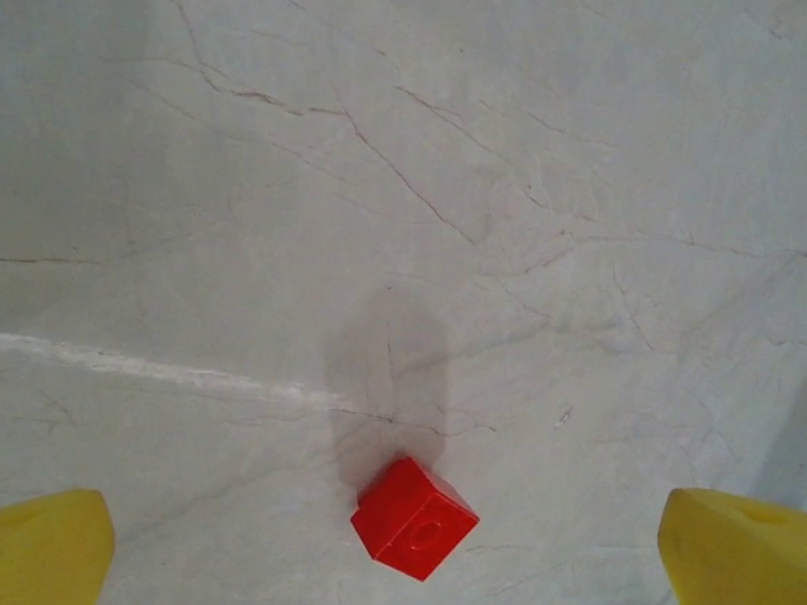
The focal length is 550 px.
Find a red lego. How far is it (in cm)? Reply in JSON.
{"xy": [411, 519], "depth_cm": 18.2}
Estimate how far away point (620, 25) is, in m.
0.168
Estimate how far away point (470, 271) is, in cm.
18.1
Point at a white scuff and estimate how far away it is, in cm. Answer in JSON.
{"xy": [91, 358], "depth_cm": 13.7}
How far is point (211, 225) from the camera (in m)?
0.138
